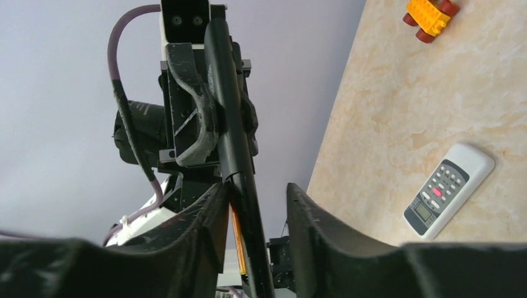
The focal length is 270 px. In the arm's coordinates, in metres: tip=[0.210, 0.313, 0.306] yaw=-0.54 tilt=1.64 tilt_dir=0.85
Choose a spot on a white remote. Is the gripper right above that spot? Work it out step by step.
White remote: at (465, 167)
Going straight down, the gripper lands: right of the picture
Gap right in the picture ≈ -0.010 m
Gap up in the picture ≈ 0.134 m
Picture right, in the arm's axes = (cos(yaw), sin(yaw)) = (cos(-0.54), sin(-0.54)) = (0.858, -0.514)
Picture up, in the arm's axes = (-sin(yaw), cos(yaw)) = (0.514, 0.858)
Move = gap right * picture right + gap up * picture up = -0.010 * (0.858, -0.514) + 0.134 * (0.514, 0.858) = (0.060, 0.120) m
New position = tip + move = (0.210, 0.313) + (0.060, 0.120) = (0.270, 0.433) m
Distance to move = sqrt(0.060^2 + 0.120^2) = 0.134 m
Lined up (within 0.02 m)? 0.134 >= 0.02, so no
